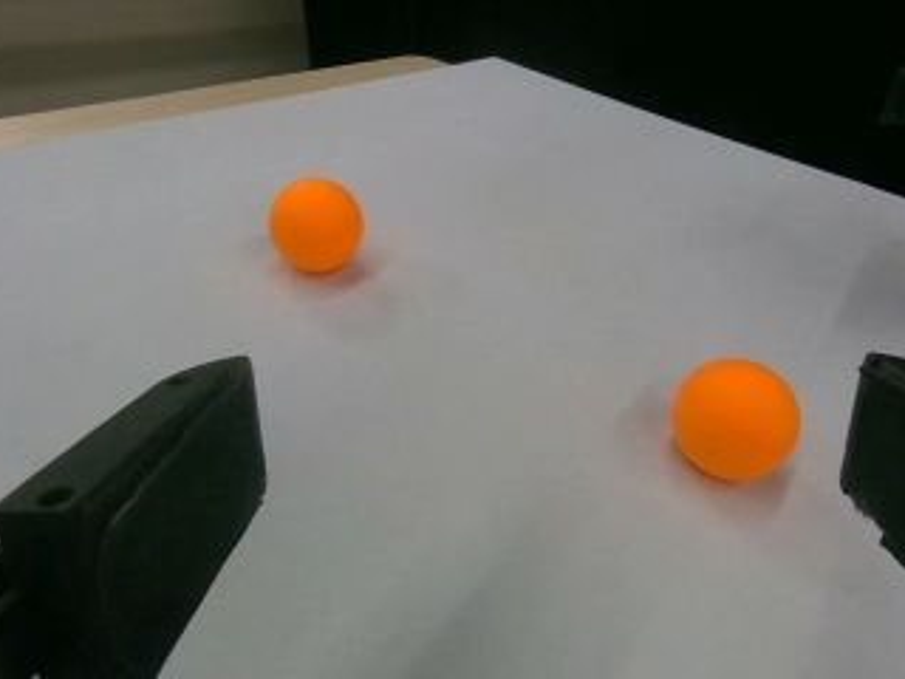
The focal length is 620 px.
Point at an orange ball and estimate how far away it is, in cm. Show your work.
Pixel: (736, 417)
Edge pixels: (674, 418), (798, 418)
Size in the image = 798 - 674 = 124 px
True size ≈ 3.7 cm
Depth = focal length · true size / size in the image = 620 · 3.7 / 124 = 18.5 cm
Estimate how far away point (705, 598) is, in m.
0.172
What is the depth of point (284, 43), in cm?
161.0
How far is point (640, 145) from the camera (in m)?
0.451
